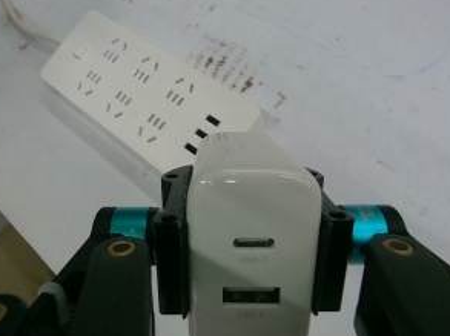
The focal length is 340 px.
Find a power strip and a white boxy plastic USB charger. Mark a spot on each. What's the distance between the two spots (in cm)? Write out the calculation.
Power strip: pixel (152, 100), depth: about 28.2 cm
White boxy plastic USB charger: pixel (255, 195), depth: about 7.4 cm
Gap across the image: about 8.6 cm
Depth gap = 28.2 - 7.4 = 20.8 cm
Total distance = sqrt(gap across the image^2 + depth gap^2) = sqrt(8.6^2 + 20.8^2) = 22.5 cm
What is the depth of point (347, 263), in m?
0.083
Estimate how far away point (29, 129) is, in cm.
34.9
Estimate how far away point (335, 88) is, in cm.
27.1
